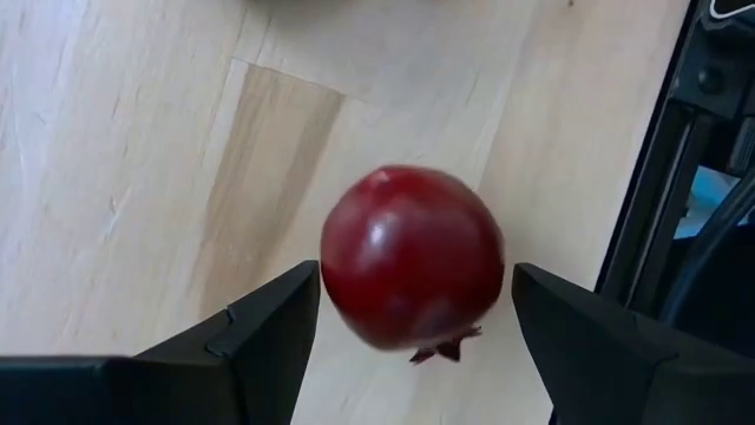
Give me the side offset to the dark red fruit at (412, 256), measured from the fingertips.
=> For the dark red fruit at (412, 256): 0.1 inches left.
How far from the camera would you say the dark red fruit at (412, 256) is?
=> Close to 3.6 inches.
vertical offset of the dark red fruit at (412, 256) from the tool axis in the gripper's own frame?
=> Estimate: 0.6 inches up.
